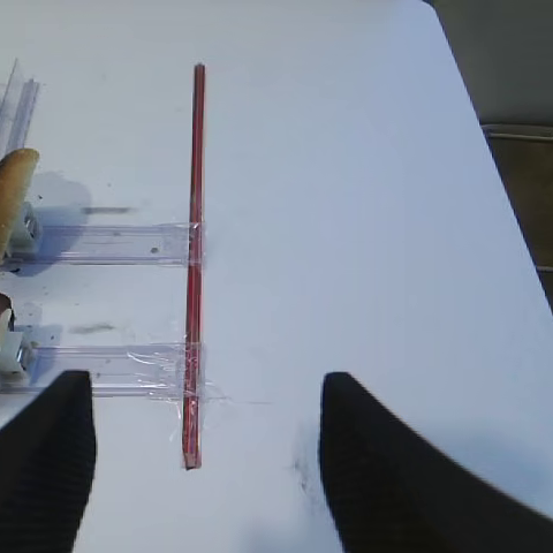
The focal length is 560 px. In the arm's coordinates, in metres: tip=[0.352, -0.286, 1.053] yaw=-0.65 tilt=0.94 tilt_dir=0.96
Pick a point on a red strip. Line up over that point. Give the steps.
Red strip: at (190, 403)
Where the gripper would land: (225, 544)
Offset right in the image ≈ -0.023 m
Offset up in the image ≈ 0.084 m
Image right, in the arm's axes = (cos(yaw), sin(yaw)) = (cos(-0.65), sin(-0.65)) = (0.796, -0.605)
Image up, in the arm's axes = (-sin(yaw), cos(yaw)) = (0.605, 0.796)
Move = offset right × image right + offset up × image up = -0.023 × (0.796, -0.605) + 0.084 × (0.605, 0.796) = (0.033, 0.081) m
Target = tip + move = (0.352, -0.286) + (0.033, 0.081) = (0.385, -0.205) m
Length of the move = √(0.033² + 0.081²) = 0.087 m
Lined up before moving (within 0.02 m)? 0.087 ≥ 0.02, so no
